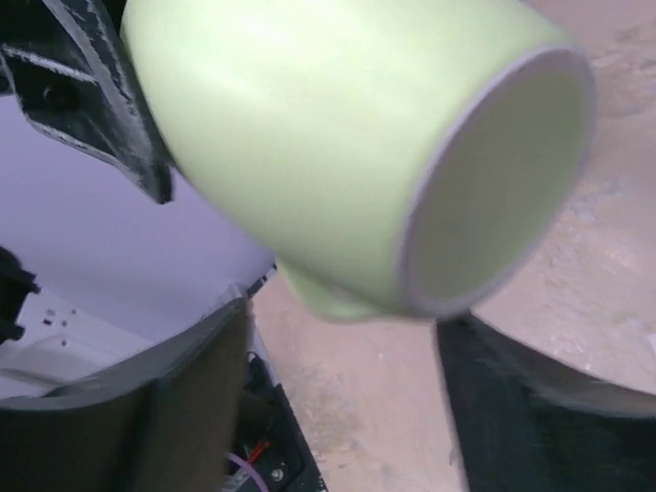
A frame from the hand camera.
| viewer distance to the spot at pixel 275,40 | 3 inches. |
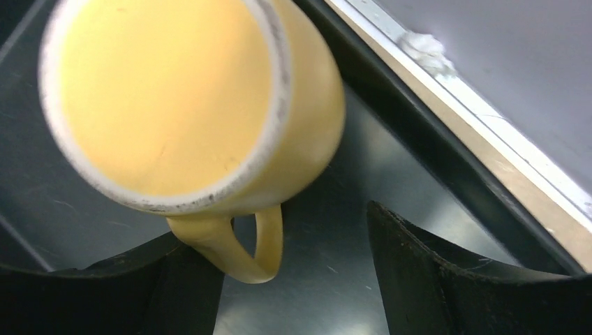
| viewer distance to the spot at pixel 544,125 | 7 inches. |
